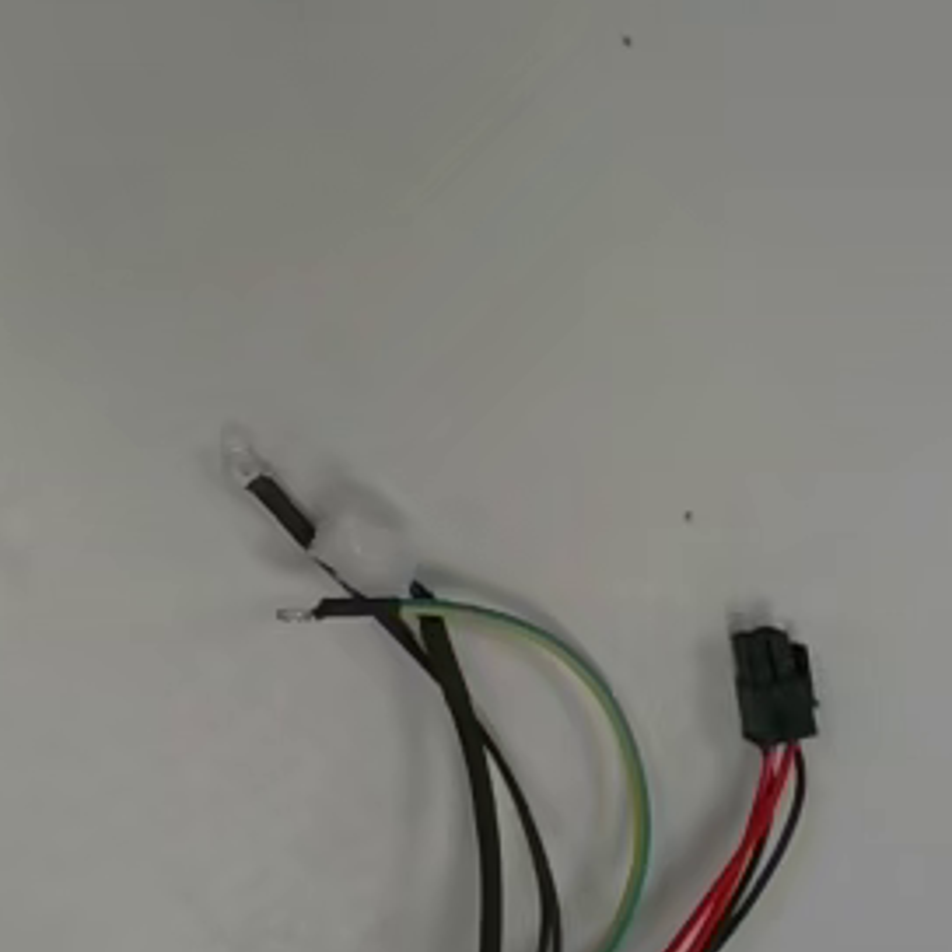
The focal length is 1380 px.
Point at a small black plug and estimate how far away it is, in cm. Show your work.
Position in the image: (771, 687)
Edge pixels: (769, 627), (779, 745)
Size in the image = √((779 − 769)² + (745 − 627)²) = 118 px
Actual size ≈ 2.7 cm
Depth = focal length × actual size ÷ size in the image = 1380 × 2.7 ÷ 118 = 31.6 cm
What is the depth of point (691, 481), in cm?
31.8
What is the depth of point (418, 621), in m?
0.312
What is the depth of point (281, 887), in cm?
31.2
